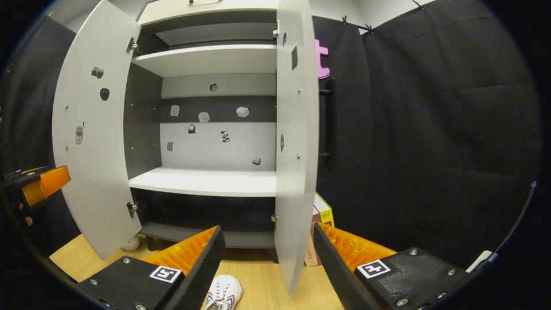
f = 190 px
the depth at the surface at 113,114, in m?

0.38 metres.

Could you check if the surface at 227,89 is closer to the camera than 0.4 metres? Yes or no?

No.

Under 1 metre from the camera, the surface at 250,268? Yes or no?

Yes.

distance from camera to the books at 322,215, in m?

0.54 metres.

